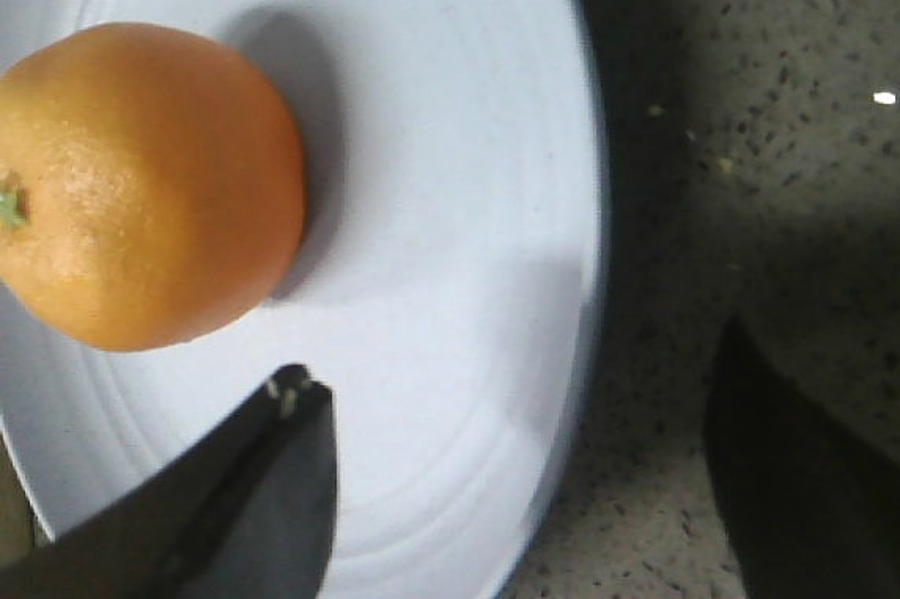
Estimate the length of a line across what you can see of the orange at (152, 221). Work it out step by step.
True size: about 6.8 cm
Edges: (152, 25), (152, 346)
Apparent size = 346 - 25 = 321 px
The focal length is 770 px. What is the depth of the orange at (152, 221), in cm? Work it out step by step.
Depth = focal length * true size / apparent size = 770 * 6.8 / 321 = 16.3 cm
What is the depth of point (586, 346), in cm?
12.2
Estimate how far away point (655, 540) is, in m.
0.15
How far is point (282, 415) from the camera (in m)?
0.10
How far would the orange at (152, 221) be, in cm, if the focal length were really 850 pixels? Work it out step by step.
Depth = focal length * true size / apparent size = 850 * 6.8 / 321 = 18.0 cm
